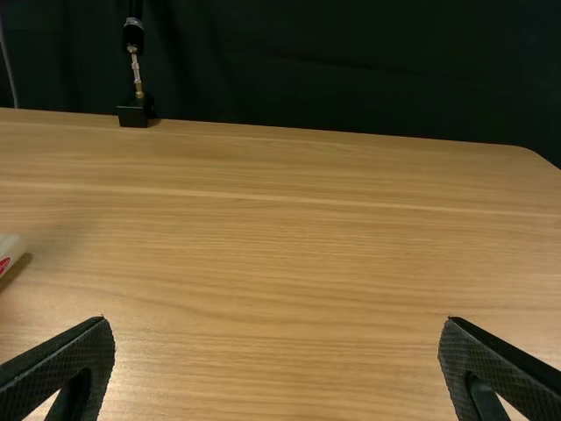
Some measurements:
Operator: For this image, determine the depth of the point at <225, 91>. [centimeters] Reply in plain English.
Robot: The depth is 68.1 centimeters.
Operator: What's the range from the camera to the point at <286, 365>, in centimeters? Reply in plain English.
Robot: Estimated at 24.3 centimeters.
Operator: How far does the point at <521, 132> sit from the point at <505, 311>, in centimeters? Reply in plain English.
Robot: About 52.9 centimeters apart.
